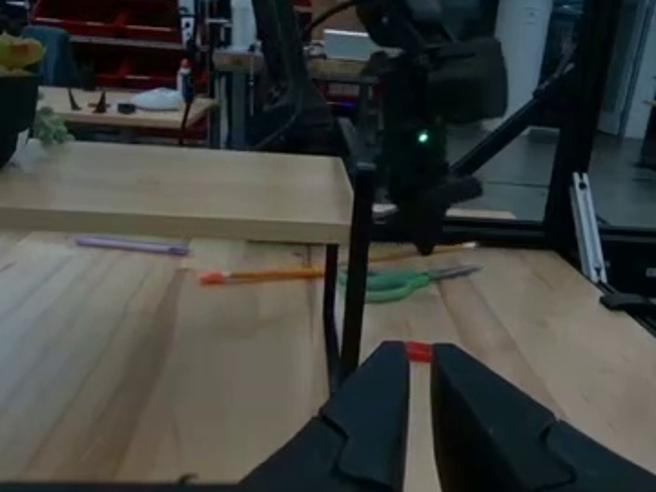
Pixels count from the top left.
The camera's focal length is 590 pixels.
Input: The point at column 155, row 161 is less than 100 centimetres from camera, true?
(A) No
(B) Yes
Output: (B)
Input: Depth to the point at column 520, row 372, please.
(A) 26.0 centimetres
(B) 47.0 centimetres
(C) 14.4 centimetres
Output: (B)
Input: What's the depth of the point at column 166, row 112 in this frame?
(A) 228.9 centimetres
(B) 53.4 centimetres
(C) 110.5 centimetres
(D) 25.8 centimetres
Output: (A)
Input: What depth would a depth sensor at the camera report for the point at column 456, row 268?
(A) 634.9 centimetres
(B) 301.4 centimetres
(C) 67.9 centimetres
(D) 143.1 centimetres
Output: (C)
